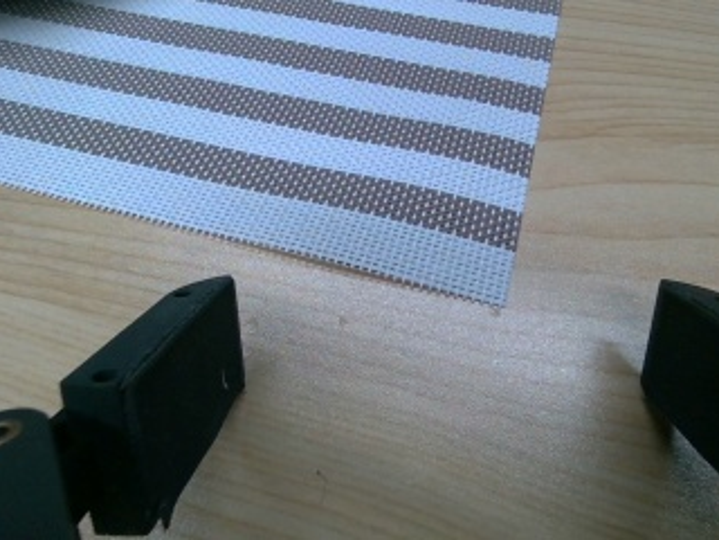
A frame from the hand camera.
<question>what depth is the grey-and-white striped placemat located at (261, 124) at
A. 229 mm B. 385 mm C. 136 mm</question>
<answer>C</answer>
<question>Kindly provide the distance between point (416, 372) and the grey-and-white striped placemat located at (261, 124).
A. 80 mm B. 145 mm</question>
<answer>A</answer>
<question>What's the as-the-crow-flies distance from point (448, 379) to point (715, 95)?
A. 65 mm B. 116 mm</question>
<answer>B</answer>
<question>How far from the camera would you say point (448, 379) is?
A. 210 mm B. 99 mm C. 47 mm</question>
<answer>B</answer>
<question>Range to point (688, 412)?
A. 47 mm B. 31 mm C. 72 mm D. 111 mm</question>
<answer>C</answer>
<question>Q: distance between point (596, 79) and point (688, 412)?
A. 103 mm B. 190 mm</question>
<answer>A</answer>
